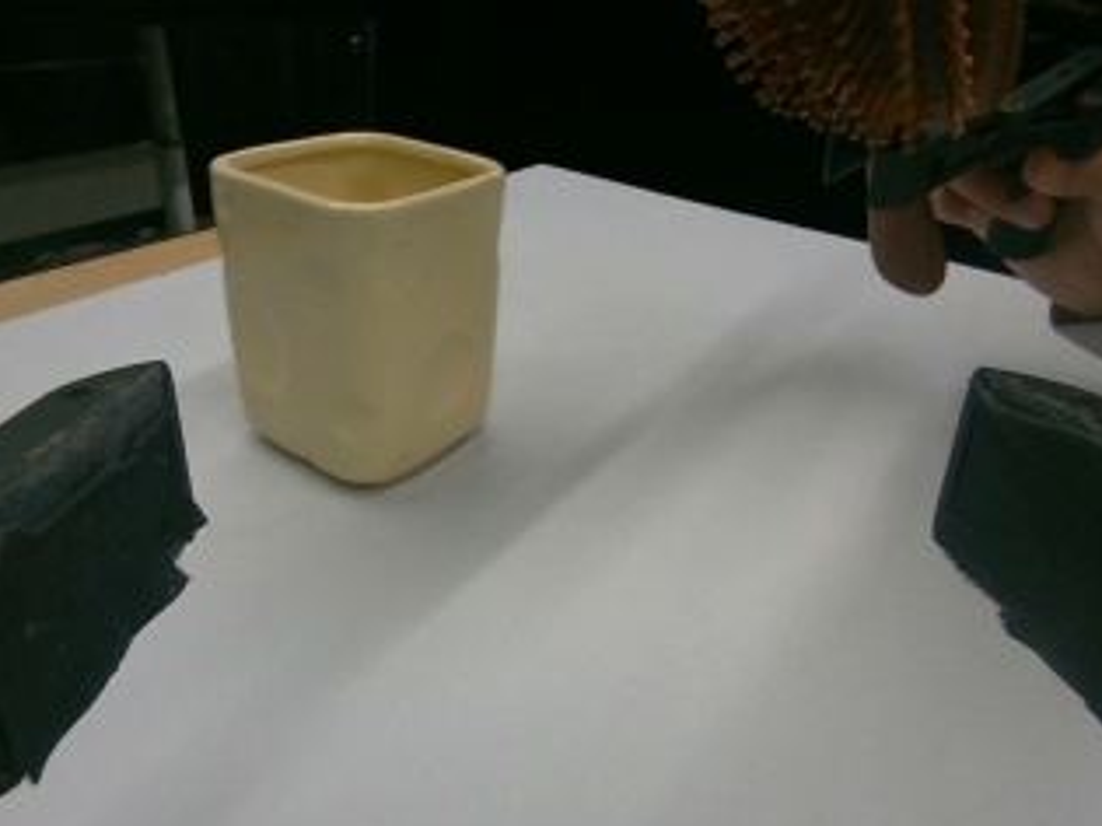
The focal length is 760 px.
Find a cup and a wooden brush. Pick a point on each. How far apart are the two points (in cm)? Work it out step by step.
Cup: at (358, 215), depth ≈ 22.5 cm
Wooden brush: at (879, 68), depth ≈ 19.4 cm
Offset in the image plane ≈ 14.3 cm
Depth offset = 22.5 - 19.4 = 3.1 cm
Straight-line distance = √(offset in the image plane² + depth offset²) = √(14.3² + 3.1²) = 14.6 cm
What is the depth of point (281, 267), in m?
0.250
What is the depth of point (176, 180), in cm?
172.9
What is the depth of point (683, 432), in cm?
34.0
